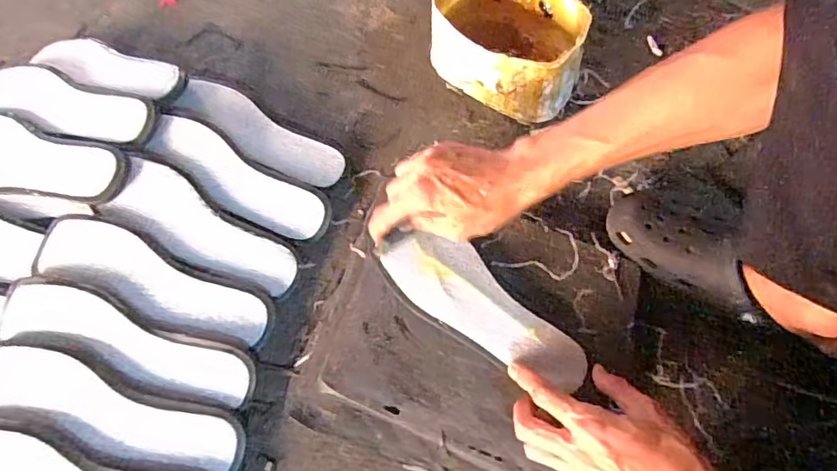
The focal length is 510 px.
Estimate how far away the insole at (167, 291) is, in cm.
52.1
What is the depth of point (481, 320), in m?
0.496
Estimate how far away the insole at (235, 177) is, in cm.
58.6
